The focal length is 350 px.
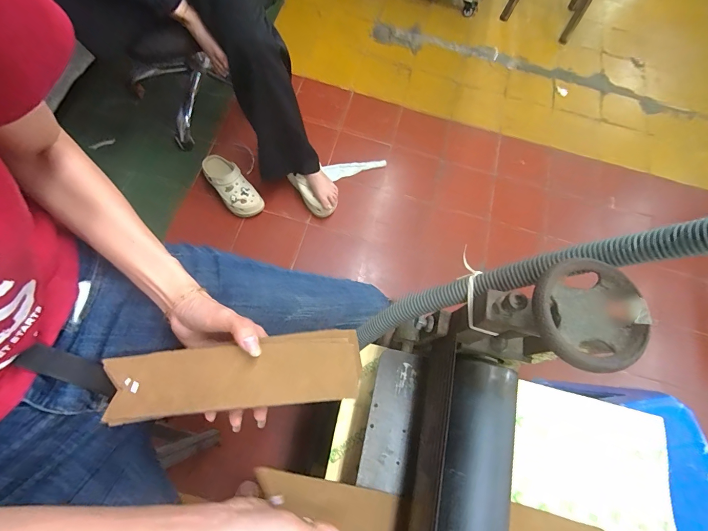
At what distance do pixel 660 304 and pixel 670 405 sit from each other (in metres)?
0.755

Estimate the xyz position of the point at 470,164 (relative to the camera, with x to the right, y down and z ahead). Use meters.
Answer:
(0.428, -0.370, 1.284)

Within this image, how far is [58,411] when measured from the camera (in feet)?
1.072

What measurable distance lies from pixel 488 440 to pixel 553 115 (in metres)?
1.403

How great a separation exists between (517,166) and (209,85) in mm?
1096

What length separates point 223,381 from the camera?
319 millimetres

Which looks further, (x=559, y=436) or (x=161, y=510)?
(x=559, y=436)

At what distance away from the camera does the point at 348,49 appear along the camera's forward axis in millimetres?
1448

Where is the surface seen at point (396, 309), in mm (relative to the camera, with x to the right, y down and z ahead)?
(48, 50, 392)

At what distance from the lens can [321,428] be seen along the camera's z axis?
3.214ft

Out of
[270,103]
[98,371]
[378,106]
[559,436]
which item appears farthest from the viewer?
[378,106]

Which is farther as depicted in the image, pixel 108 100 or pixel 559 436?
pixel 108 100

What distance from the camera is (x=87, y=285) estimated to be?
1.207 feet

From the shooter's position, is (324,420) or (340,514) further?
(324,420)

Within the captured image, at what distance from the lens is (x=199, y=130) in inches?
47.01

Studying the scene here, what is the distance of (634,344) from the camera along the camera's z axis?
248 mm

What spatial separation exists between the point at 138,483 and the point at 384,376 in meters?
0.312

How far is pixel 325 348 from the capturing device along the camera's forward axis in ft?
1.172

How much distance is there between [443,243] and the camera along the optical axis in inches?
46.11

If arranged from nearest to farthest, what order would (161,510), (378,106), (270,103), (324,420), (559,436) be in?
(161,510) → (559,436) → (270,103) → (324,420) → (378,106)

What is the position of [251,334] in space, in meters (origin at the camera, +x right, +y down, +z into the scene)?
(-0.094, 0.064, 0.323)

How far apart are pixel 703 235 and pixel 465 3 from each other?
1.569m

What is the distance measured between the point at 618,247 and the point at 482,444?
221mm
